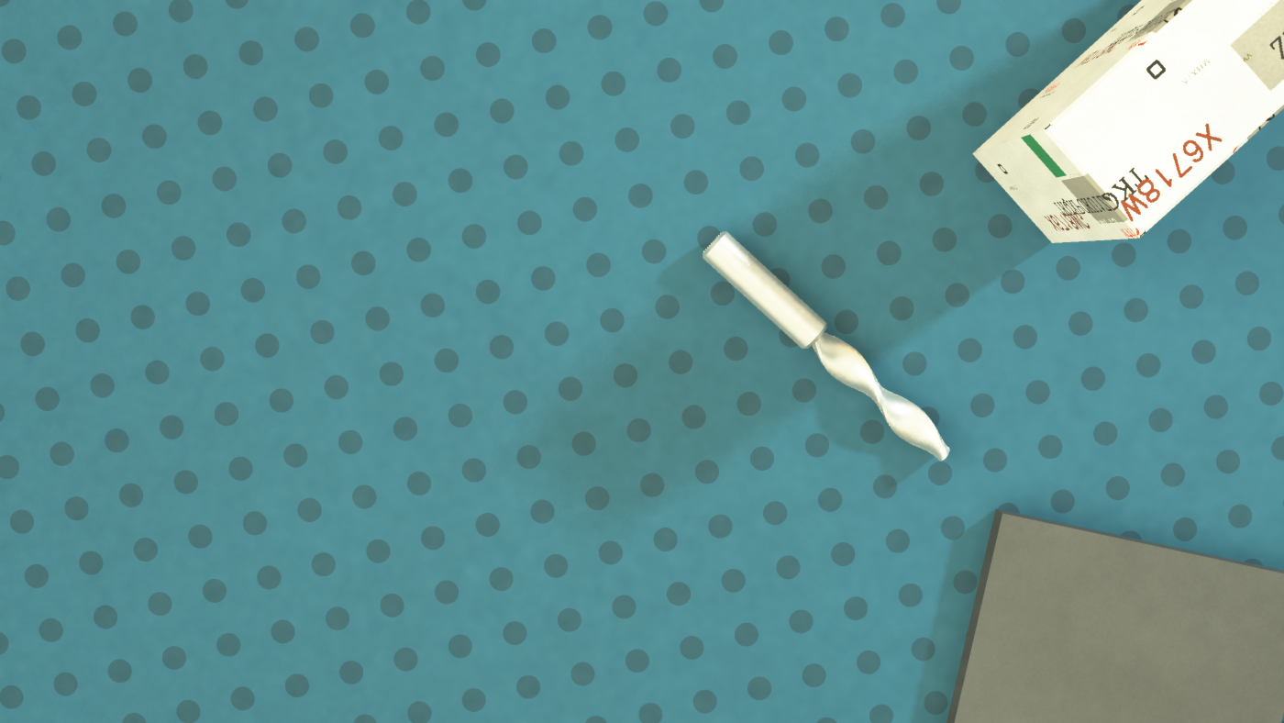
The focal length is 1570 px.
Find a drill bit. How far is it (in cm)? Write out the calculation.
Position in the image: (822, 342)
Edges: (711, 242), (945, 455)
Apparent span = sqrt((945 - 711)**2 + (455 - 242)**2) = 316 px
Physical span ~ 7.8 cm
Depth = focal length * physical span / apparent span = 1570 * 7.8 / 316 = 38.8 cm
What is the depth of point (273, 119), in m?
0.389
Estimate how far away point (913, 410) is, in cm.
38.8
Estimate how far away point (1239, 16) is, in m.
0.319
